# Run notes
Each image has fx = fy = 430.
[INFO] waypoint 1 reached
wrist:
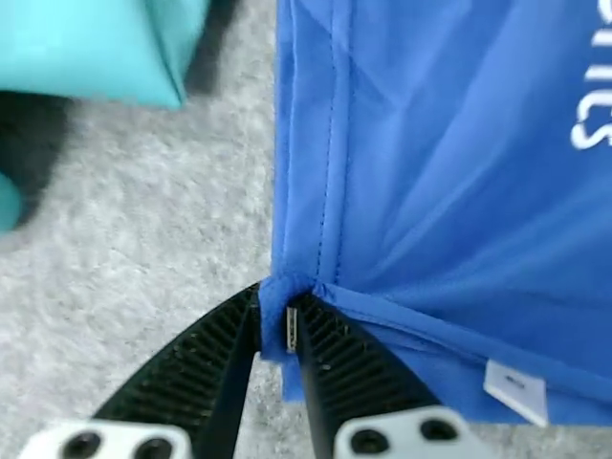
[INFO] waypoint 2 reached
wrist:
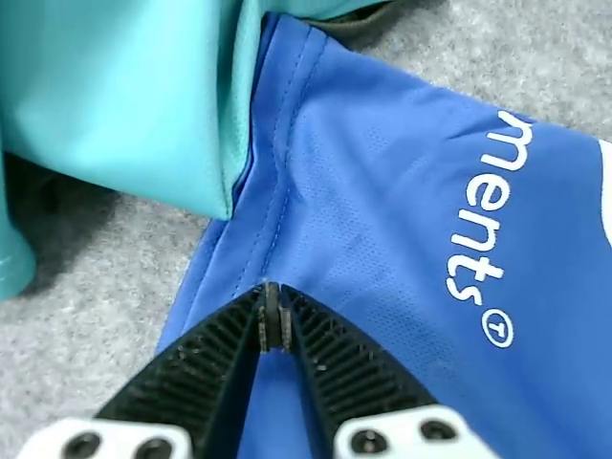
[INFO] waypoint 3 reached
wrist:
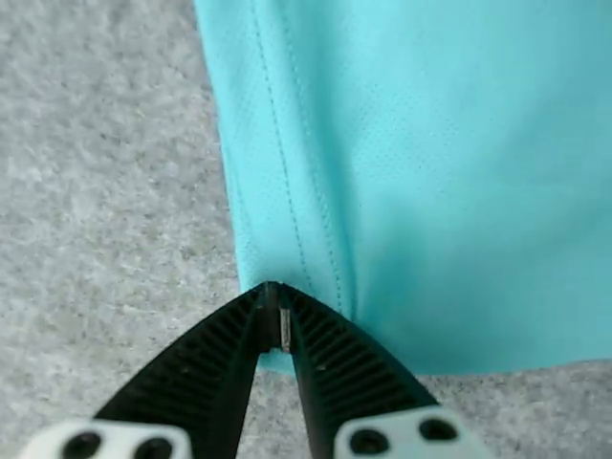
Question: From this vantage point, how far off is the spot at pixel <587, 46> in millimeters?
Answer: 103

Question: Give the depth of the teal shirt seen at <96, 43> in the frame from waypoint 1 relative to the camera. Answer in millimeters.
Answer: 102

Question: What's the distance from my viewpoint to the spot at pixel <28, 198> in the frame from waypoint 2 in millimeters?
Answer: 146

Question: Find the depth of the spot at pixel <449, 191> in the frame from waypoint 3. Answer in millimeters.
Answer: 115

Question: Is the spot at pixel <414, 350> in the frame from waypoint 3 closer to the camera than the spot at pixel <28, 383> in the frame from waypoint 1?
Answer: Yes

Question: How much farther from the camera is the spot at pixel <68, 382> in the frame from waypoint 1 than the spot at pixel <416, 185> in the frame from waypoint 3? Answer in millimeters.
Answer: 33

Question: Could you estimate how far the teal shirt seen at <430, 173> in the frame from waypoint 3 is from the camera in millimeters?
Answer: 114

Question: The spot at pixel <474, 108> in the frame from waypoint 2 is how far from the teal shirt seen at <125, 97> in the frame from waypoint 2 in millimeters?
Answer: 105

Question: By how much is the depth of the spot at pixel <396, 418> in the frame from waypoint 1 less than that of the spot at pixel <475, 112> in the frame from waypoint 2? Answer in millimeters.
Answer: 64

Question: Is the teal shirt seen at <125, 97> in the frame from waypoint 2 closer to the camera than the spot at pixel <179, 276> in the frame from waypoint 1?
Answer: Yes

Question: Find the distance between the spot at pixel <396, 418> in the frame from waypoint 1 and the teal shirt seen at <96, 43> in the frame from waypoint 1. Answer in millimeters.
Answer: 103

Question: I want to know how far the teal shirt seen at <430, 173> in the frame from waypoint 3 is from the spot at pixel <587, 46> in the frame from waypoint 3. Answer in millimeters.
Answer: 46

